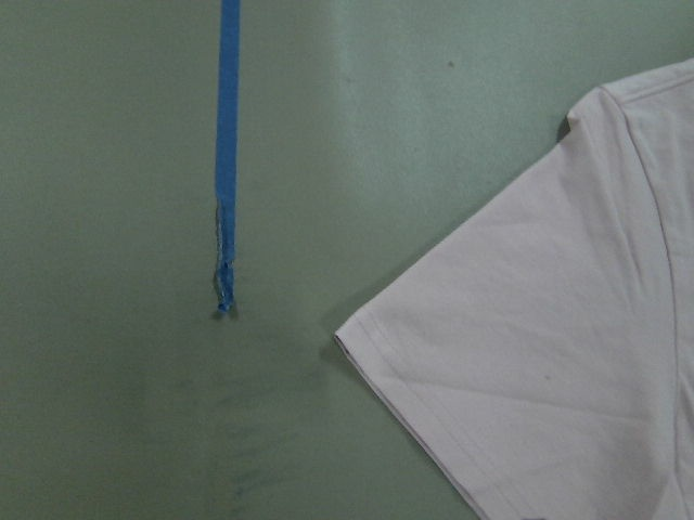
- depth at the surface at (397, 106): 0.27 m
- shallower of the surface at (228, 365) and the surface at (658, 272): The surface at (228, 365)
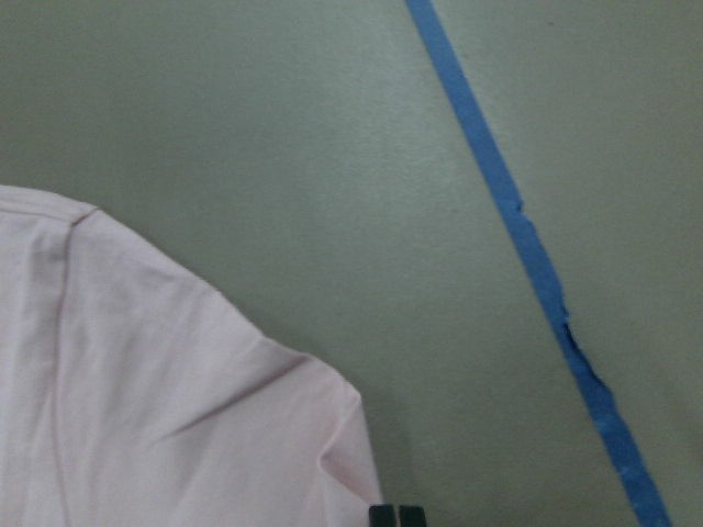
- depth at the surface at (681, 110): 0.20 m
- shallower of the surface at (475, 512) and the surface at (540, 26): The surface at (475, 512)
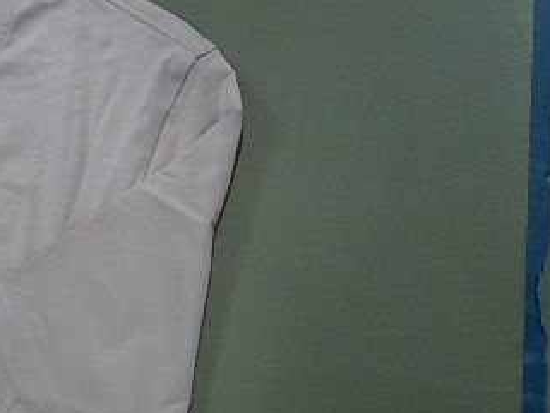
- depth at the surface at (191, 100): 0.40 m
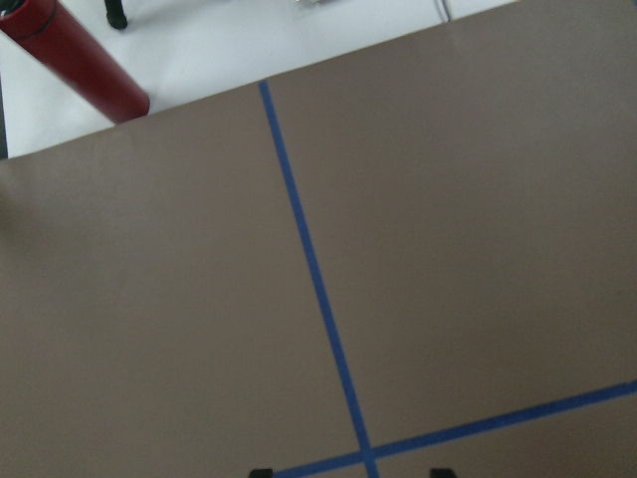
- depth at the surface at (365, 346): 0.43 m
